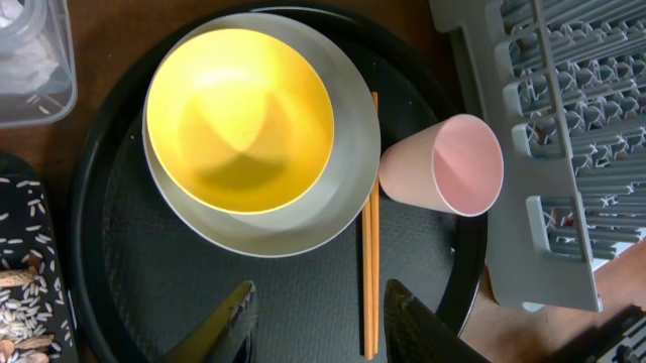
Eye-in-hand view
The width across the pink cup at pixel (x=456, y=182) works out to 9.6 centimeters.
The span of the small yellow bowl at pixel (x=240, y=119) from edge to edge is 12.1 centimeters.
Relative to the camera, the pink cup at pixel (x=456, y=182) sits at a depth of 28.2 centimeters.
Straight-line distance, the pink cup at pixel (x=456, y=182) to the small yellow bowl at pixel (x=240, y=119): 18.8 centimeters.
